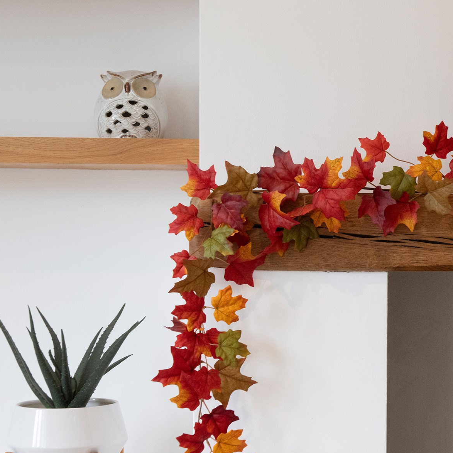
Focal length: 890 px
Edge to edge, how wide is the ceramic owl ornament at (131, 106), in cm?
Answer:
Around 11.9 cm across.
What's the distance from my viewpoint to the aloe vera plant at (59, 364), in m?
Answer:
I'd say 1.486 m.
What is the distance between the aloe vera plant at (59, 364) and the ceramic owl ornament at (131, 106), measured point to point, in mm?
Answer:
Looks like 455 mm.
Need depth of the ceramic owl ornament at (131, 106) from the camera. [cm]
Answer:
I'd estimate 151.3 cm.
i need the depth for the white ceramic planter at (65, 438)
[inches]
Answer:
Around 56.1 in.
